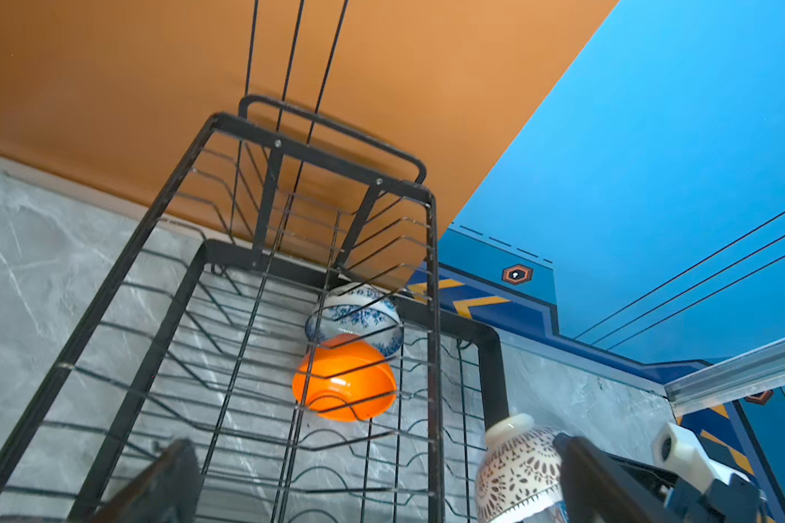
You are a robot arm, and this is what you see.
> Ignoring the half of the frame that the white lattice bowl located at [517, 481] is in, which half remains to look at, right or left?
left
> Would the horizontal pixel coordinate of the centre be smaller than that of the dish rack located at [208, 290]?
no
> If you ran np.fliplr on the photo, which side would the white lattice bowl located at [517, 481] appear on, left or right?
left
